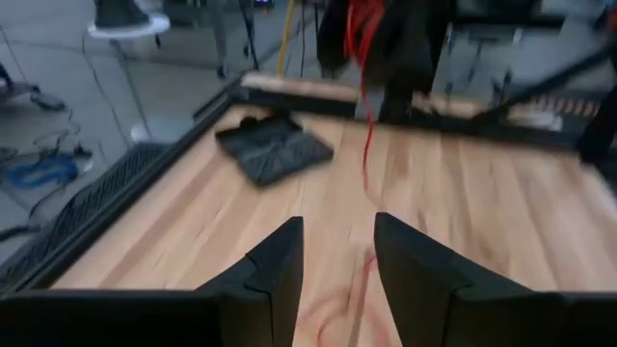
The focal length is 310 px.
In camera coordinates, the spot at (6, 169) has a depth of six feet.
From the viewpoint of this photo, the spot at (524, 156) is two feet away.
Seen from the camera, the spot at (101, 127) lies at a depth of seven feet.
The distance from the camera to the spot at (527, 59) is ten feet.
